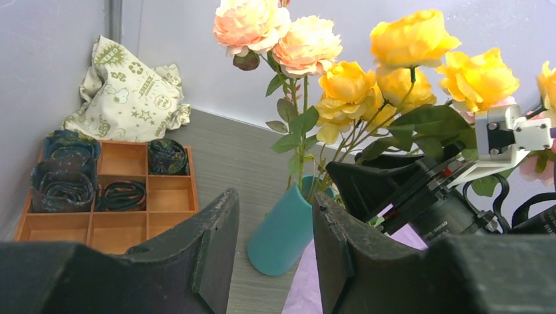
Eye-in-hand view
less depth (the point at 540,41 vs the point at 302,145) = The point at 302,145
farther from viewpoint the point at 318,204 vs the point at 318,23 = The point at 318,23
the point at 199,236 camera distance = 0.085 metres
proximity winner the point at 392,222 vs the point at 531,32 = The point at 392,222
est. distance the point at 318,23 to the point at 318,204 = 0.232 metres
Distance (the point at 540,41, the point at 531,32) = 0.045 metres
Euclidean the point at 392,222–the point at 199,236 = 0.232 metres
